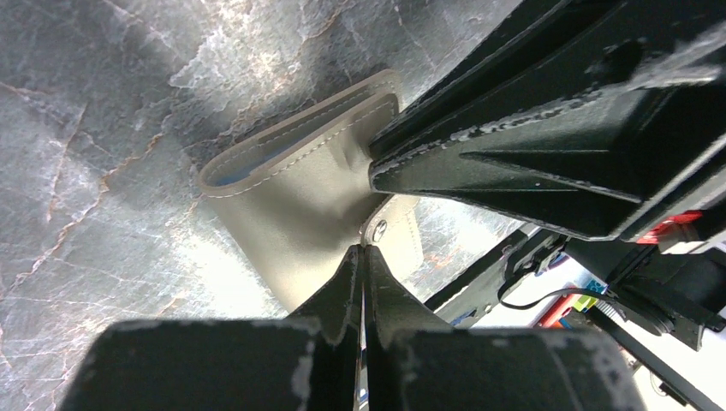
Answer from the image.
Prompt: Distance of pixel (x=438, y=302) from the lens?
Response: 32.9 cm

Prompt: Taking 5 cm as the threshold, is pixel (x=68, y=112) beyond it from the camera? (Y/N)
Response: Y

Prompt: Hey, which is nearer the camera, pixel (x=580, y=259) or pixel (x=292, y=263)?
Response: pixel (x=292, y=263)

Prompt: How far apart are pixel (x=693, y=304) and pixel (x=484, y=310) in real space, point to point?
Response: 17.9 cm

